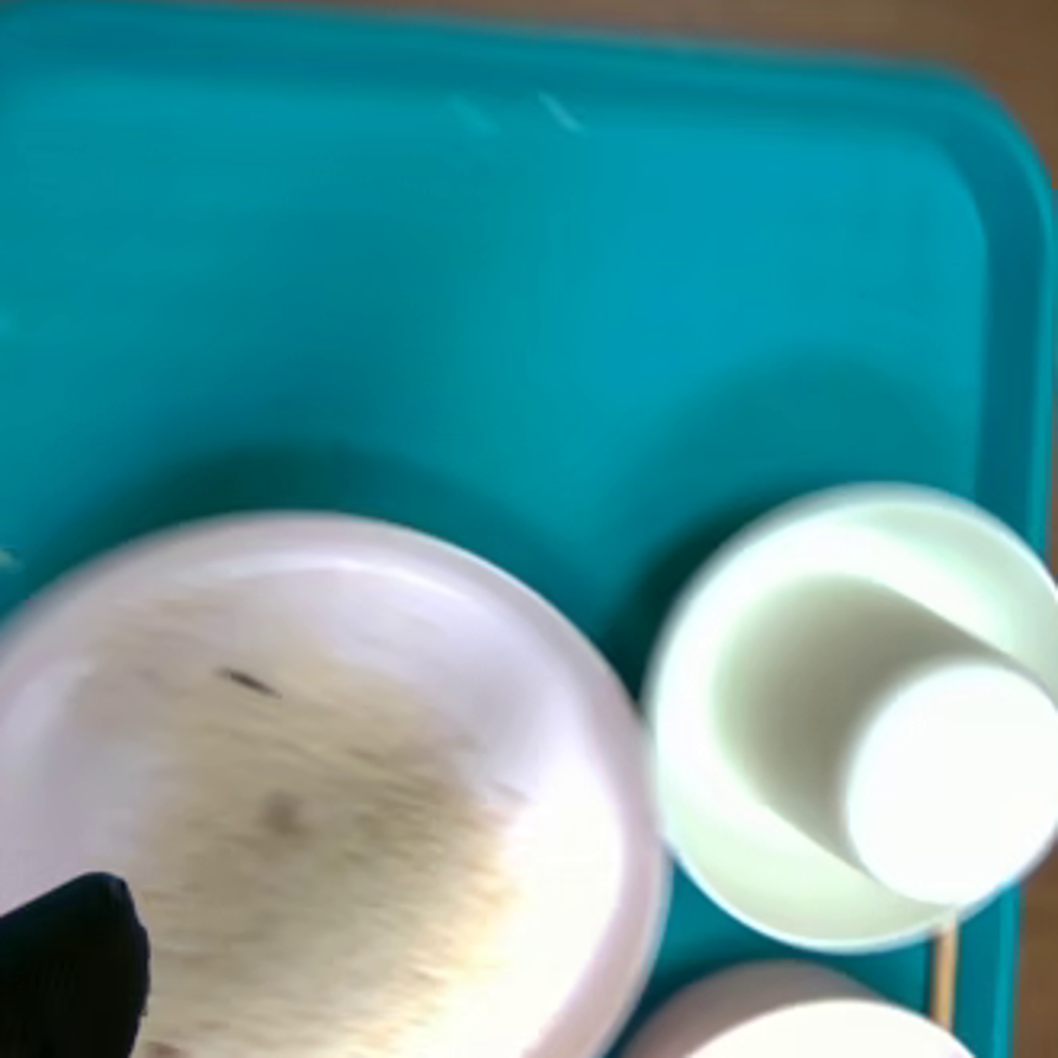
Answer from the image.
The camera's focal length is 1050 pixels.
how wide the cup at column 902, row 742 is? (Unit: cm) It measures about 5.8 cm.
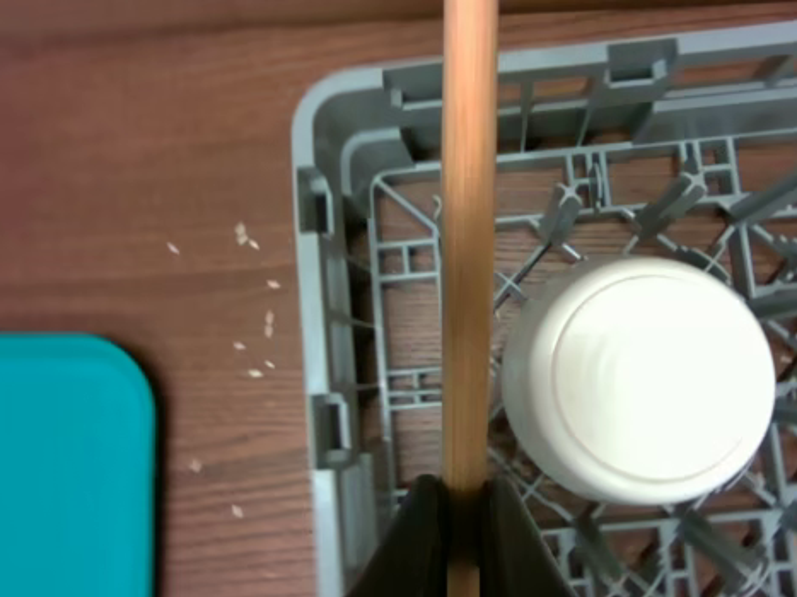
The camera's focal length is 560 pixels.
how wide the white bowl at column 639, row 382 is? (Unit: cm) It measures about 10.9 cm.
